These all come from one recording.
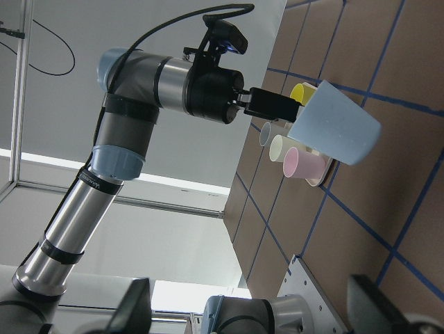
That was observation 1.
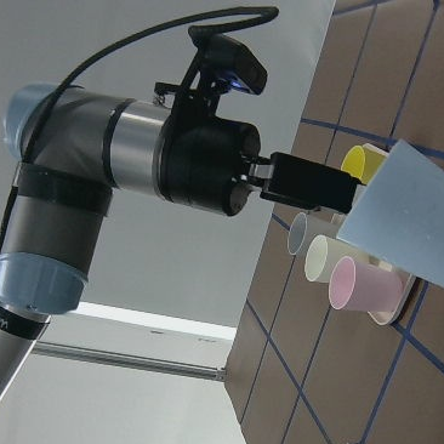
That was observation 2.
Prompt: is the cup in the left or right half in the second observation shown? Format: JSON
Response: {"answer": "right"}

